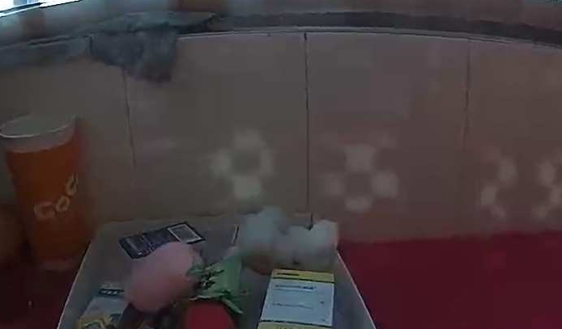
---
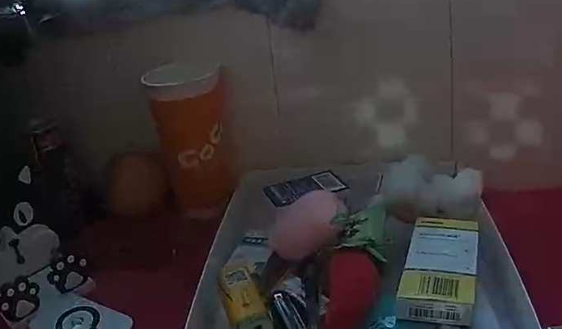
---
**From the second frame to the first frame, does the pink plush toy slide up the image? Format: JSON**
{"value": "no"}

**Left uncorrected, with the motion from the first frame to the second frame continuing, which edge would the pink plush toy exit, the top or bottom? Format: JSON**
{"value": "top"}

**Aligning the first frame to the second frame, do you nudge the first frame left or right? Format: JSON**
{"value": "right"}

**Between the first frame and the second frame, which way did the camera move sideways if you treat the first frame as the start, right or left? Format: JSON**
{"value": "left"}

